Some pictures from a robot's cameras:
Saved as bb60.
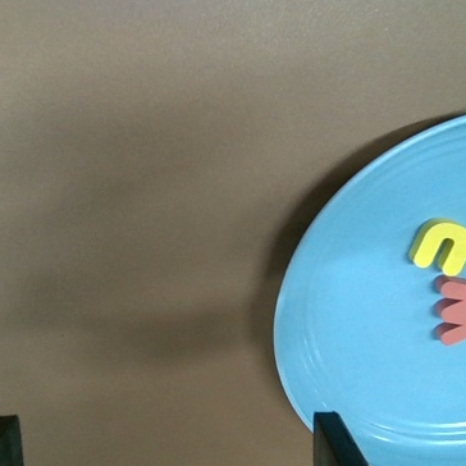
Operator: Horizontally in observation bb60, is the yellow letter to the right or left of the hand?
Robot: Right
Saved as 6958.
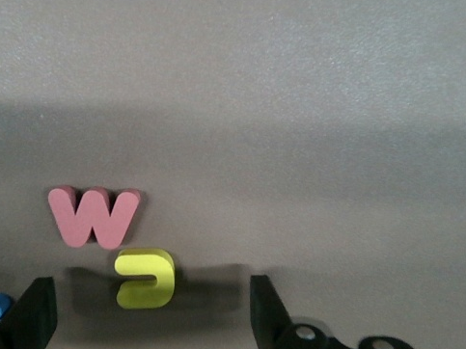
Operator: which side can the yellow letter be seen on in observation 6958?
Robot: Left
